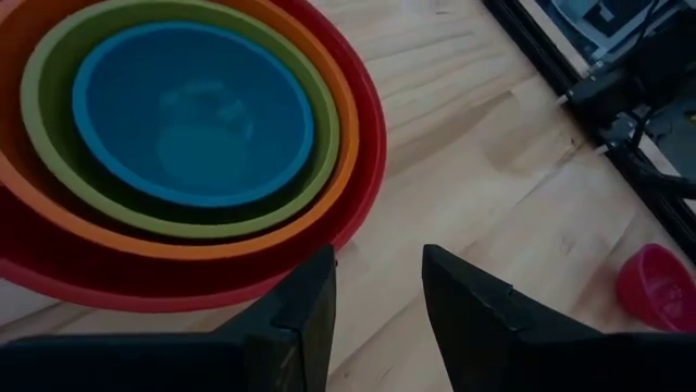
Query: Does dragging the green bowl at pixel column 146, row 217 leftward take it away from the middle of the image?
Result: yes
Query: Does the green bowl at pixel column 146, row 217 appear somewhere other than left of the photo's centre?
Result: no
